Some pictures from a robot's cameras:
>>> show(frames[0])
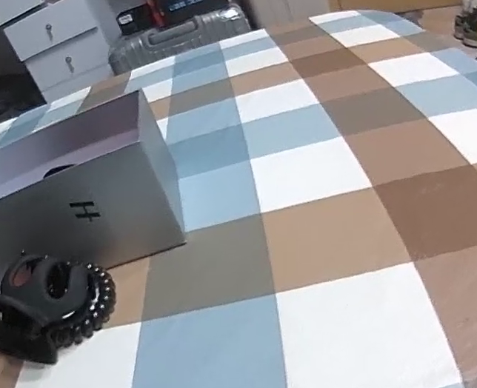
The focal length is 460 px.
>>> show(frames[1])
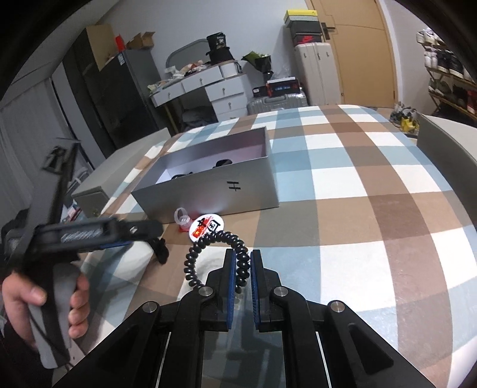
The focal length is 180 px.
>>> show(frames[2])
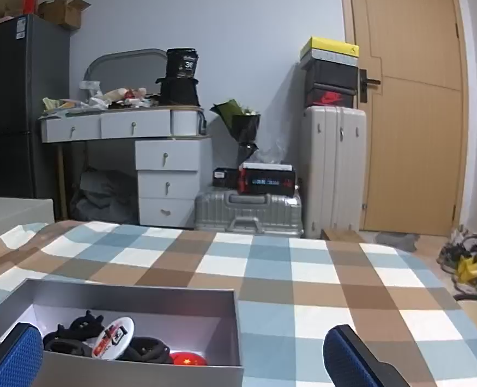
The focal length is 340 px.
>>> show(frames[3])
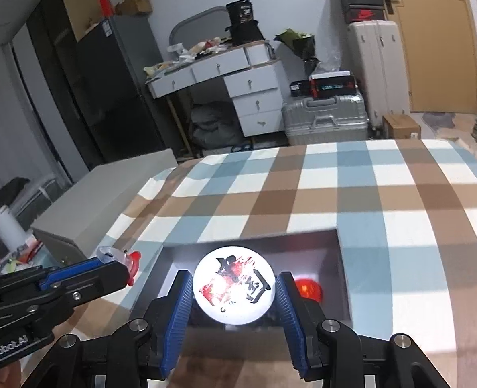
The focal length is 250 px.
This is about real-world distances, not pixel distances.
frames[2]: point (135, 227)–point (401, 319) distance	47.4 cm.
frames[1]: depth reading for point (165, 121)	180.1 cm.
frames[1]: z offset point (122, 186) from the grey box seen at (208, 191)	22.5 cm.
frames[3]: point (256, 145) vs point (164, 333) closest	Point (164, 333).
